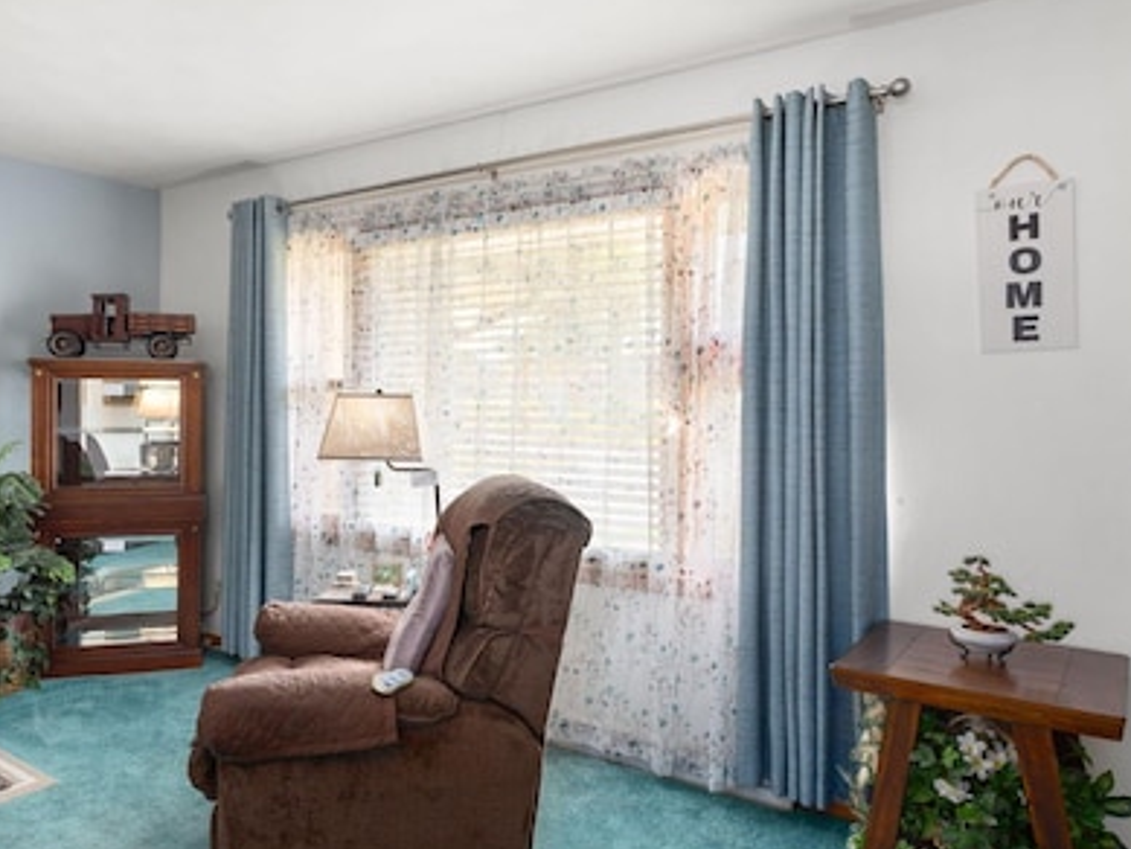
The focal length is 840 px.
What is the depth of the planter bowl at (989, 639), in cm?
211.5
